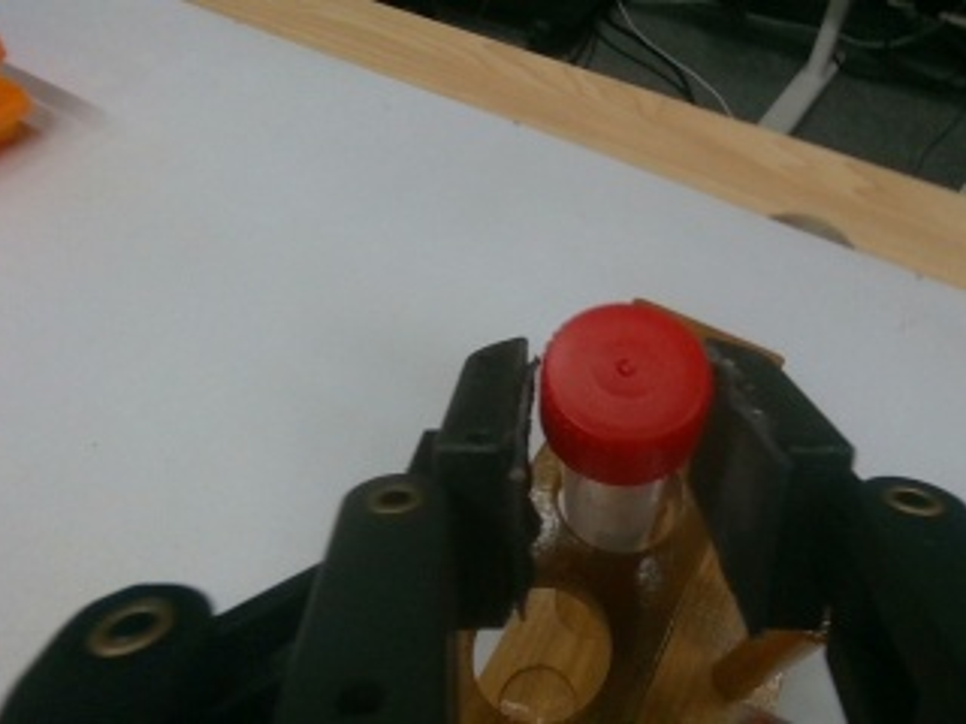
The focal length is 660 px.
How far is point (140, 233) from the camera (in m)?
0.278
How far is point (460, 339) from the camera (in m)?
0.247
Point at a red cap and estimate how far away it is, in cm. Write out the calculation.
Pixel: (626, 378)
Edge pixels: (626, 306), (626, 484)
Apparent size = 484 - 306 = 178 px
Actual size ≈ 1.9 cm
Distance = focal length * actual size / apparent size = 660 * 1.9 / 178 = 7.0 cm
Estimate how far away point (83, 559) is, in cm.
19.3
